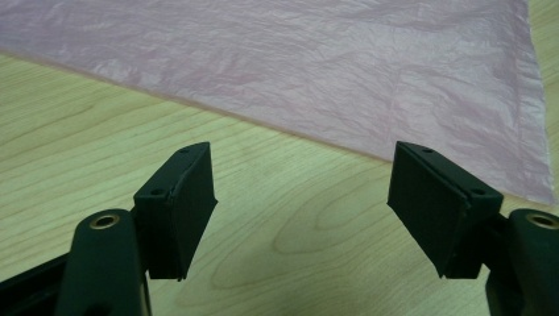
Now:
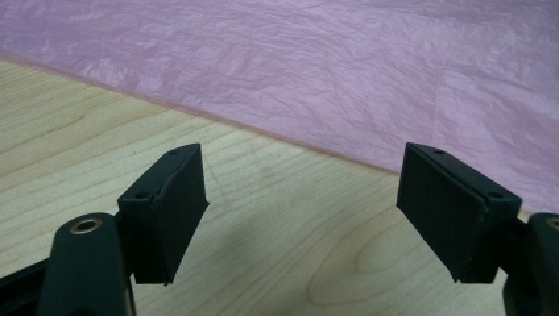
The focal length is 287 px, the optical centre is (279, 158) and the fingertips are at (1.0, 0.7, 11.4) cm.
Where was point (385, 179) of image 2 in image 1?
[346, 156]
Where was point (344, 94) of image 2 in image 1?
[315, 88]
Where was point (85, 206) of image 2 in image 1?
[91, 176]
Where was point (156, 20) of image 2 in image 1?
[158, 29]
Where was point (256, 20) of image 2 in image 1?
[243, 28]
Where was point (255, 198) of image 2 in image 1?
[234, 170]
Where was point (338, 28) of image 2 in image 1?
[313, 35]
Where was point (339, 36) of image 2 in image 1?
[314, 41]
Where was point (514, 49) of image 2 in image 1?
[460, 52]
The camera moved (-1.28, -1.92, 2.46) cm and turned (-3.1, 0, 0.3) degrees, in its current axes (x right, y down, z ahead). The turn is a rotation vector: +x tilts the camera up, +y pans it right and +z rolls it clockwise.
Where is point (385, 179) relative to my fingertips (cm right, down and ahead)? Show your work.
Same point in image 1: (346, 156)
Lens distortion: small
Without the rotation = (346, 156) rotated by (3.1, 0, -0.3) degrees = (346, 140)
Parallax in x = 346 - 385 = -39 px
Pixels from centre = 346 - 279 = 67 px
Depth = (focal length × move right - pixels from centre × move ahead) / parallax = (287 × (-1.28) - 67 × 2.46) / (-39) = (-367.36 - 164.82) / (-39) = -532.18 / (-39) = 13.6 cm
Right of the camera = (x - centre x) × depth / focal length = (385 - 279) × 13.6 / 287 = 5.0 cm
Down from the camera = (y - centre y) × depth / focal length = (179 - 158) × 13.6 / 287 = 1.0 cm
Offset = (right, down, depth) - fingertips = (5.0, 1.0, 13.6) - (1.0, 0.7, 11.4) = (4.0, 0.3, 2.2) cm
Between the fingers? no
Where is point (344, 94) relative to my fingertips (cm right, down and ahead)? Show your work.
Same point in image 1: (315, 88)
Lens distortion: small
Without the rotation = (315, 88) rotated by (3.1, 0, -0.3) degrees = (315, 71)
Parallax in x = 315 - 344 = -29 px
Pixels from centre = 315 - 279 = 36 px
Depth = (focal length × move right - pixels from centre × move ahead) / parallax = (287 × (-1.28) - 36 × 2.46) / (-29) = (-367.36 - 88.56) / (-29) = -455.92 / (-29) = 15.7 cm
Right of the camera = (x - centre x) × depth / focal length = (344 - 279) × 15.7 / 287 = 3.6 cm
Down from the camera = (y - centre y) × depth / focal length = (94 - 158) × 15.7 / 287 = -3.5 cm
Offset = (right, down, depth) - fingertips = (3.6, -3.5, 15.7) - (1.0, 0.7, 11.4) = (2.6, -4.2, 4.3) cm
Between the fingers? no
